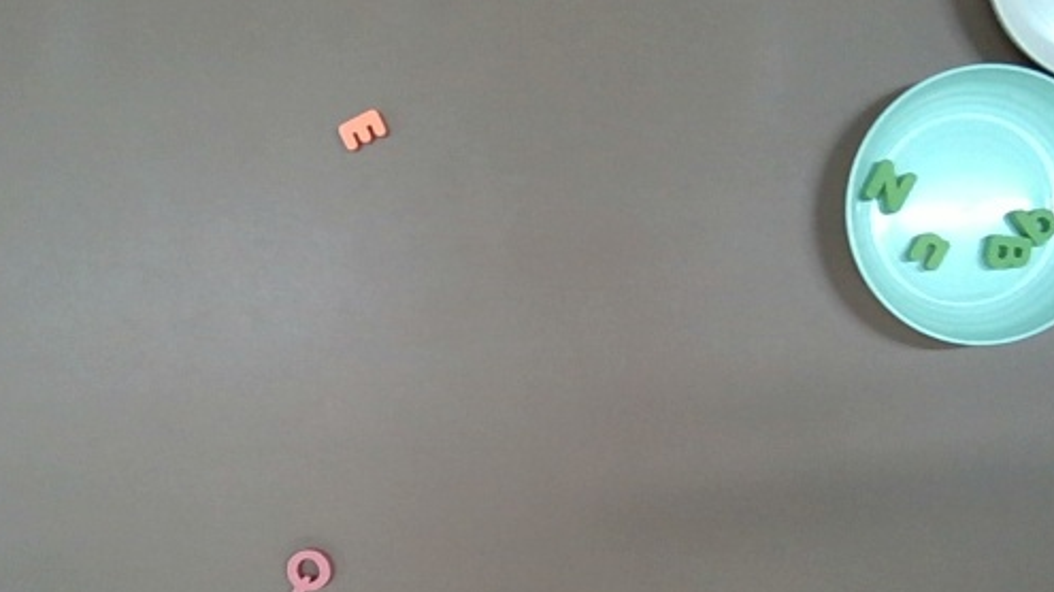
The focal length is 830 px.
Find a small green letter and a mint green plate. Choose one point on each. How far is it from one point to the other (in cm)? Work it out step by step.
Small green letter: pixel (882, 186), depth: about 60.0 cm
Mint green plate: pixel (997, 139), depth: about 60.0 cm
Gap across the image: about 9.2 cm
Depth gap = 60.0 - 60.0 = 0.0 cm
Straight-line distance = sqrt(gap across the image^2 + depth gap^2) = sqrt(9.2^2 + 0.0^2) = 9.2 cm
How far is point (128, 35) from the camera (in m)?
0.612
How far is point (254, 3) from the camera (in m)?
0.609
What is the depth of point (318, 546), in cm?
63.4
